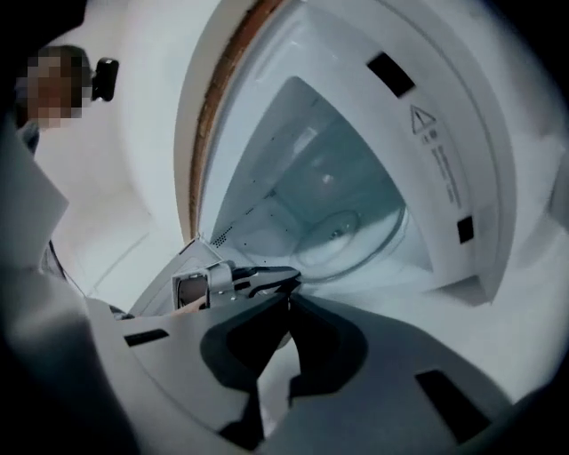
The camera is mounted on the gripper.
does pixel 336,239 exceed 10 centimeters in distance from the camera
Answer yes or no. Yes
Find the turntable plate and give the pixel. 354,237
